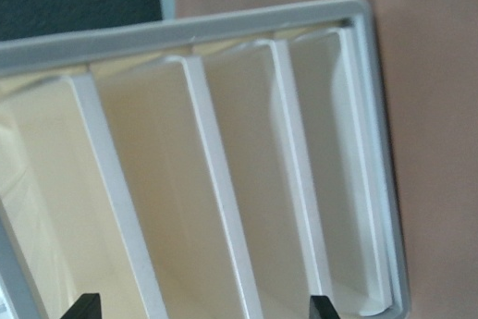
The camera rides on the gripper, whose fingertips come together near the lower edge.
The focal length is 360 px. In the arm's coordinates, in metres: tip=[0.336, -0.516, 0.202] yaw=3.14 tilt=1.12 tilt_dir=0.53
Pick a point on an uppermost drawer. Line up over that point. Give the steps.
Uppermost drawer: at (31, 194)
Where the gripper would land: (471, 185)
Offset right in the image ≈ -0.123 m
Offset up in the image ≈ 0.016 m (as if seen from straight overhead; perspective puts the point's pixel below the landing spot)
Image right, in the arm's axes = (cos(yaw), sin(yaw)) = (cos(3.14), sin(3.14)) = (-1.000, 0.002)
Image up, in the arm's axes = (-sin(yaw), cos(yaw)) = (-0.002, -1.000)
Move = offset right × image right + offset up × image up = -0.123 × (-1.000, 0.002) + 0.016 × (-0.002, -1.000) = (0.123, -0.016) m
New position = tip + move = (0.336, -0.516) + (0.123, -0.016) = (0.459, -0.532) m
Distance to move = √(0.123² + (-0.016)²) = 0.124 m
Lined up to begin with (within 0.02 m)? 0.124 ≥ 0.02, so no
